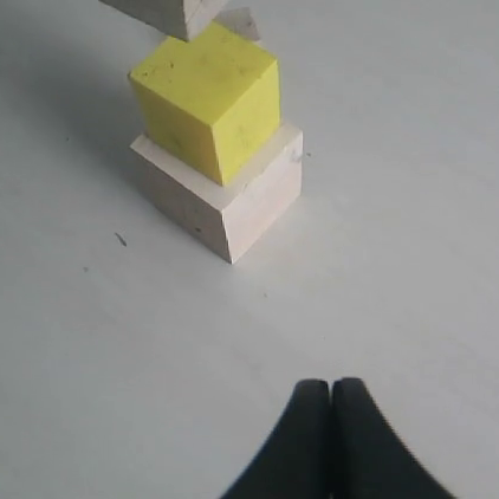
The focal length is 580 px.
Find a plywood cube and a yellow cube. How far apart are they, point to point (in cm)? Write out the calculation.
Plywood cube: pixel (232, 215), depth ≈ 37.3 cm
Yellow cube: pixel (208, 89), depth ≈ 31.9 cm
Offset across the image ≈ 6.5 cm
Depth offset = 37.3 - 31.9 = 5.4 cm
Total distance = sqrt(offset across the image^2 + depth offset^2) = sqrt(6.5^2 + 5.4^2) = 8.5 cm
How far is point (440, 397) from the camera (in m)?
0.395
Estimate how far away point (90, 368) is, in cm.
39.0
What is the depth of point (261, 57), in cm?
33.0
